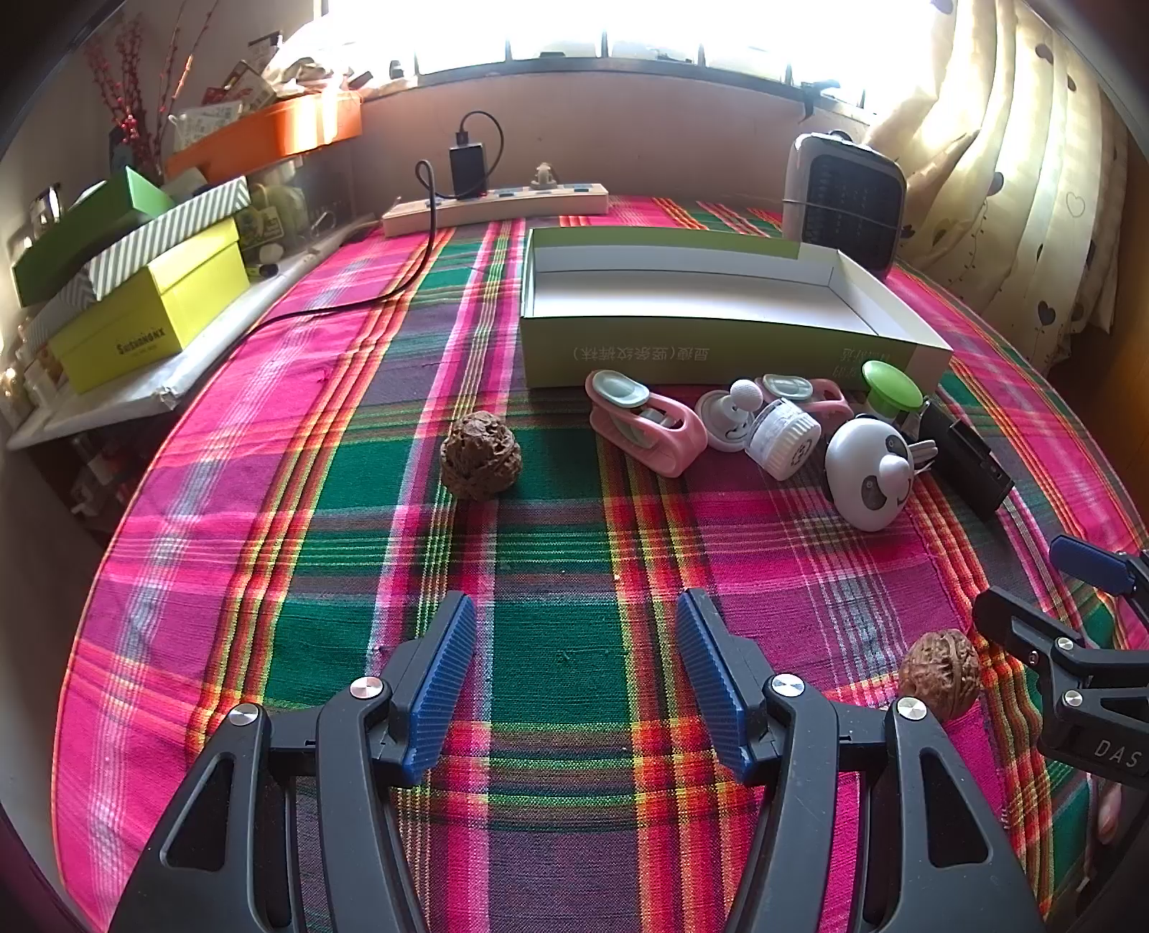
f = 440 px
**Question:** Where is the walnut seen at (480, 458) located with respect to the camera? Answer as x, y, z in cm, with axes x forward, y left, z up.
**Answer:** (13.6, 2.9, 0.9)

